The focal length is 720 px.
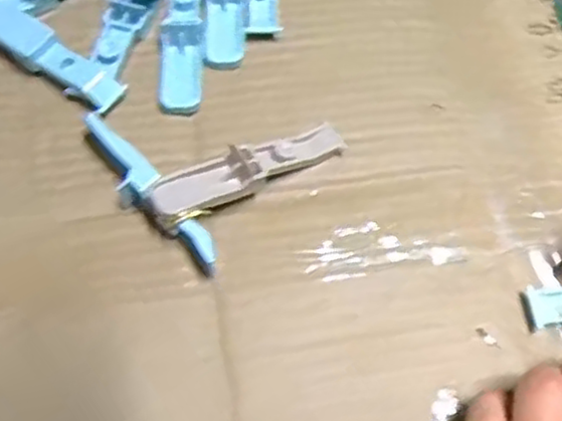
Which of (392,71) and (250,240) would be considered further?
(392,71)

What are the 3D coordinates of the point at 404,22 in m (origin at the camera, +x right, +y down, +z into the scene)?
(0.071, -0.108, 0.413)

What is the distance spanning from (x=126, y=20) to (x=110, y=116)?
0.056 m

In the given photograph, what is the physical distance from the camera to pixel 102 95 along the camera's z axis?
1.181 ft

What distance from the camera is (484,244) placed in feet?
1.158

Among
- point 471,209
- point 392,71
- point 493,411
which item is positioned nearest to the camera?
point 493,411

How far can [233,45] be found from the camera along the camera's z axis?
1.273 ft

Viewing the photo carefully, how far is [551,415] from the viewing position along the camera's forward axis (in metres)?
0.274

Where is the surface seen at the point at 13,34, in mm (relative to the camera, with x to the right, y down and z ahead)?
(-138, -91, 372)

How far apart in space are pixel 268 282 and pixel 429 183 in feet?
0.320

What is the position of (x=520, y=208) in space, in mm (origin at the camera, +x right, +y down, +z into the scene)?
(120, -1, 362)

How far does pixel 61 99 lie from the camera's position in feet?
1.230

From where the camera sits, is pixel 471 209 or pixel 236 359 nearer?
pixel 236 359

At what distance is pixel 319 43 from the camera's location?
0.401 m

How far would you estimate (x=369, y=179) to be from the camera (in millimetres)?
362

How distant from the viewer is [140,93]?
37.3 centimetres

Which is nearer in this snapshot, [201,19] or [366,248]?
[366,248]

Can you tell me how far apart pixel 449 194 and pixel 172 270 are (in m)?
0.142

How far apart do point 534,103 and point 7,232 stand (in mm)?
280

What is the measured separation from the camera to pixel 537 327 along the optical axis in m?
0.332

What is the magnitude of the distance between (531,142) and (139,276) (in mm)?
214

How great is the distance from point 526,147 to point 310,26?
135 mm

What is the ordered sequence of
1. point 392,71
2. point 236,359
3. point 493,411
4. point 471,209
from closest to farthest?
point 493,411 < point 236,359 < point 471,209 < point 392,71
